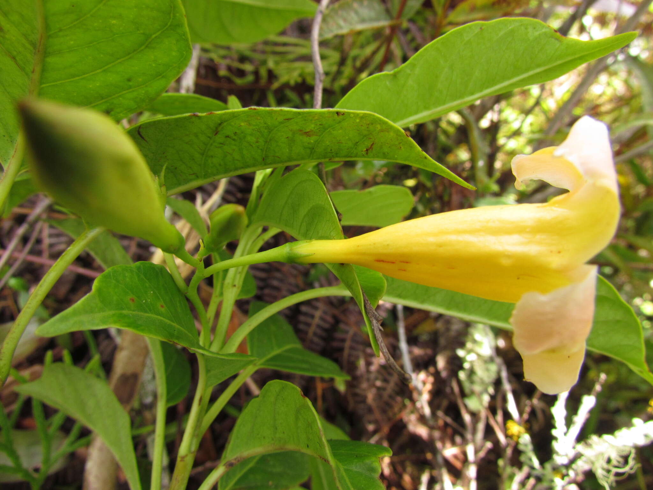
The thin twig near [381, 342] — depth (centimeters)? No need to be exact. Leave out the unit.
9

Could you tell me how long the small green bud near [95, 171] is in the real world (centimeters)? No need to be exact. Leave out the unit.
3

What's the distance from my viewpoint to the small green bud near [95, 171] (centimeters)? No need to be exact. Leave out the unit.
6

Which of the two, the broad oval leaf near [271, 144] or the pale yellow petal near [555, 332], is further from the camera?
broad oval leaf

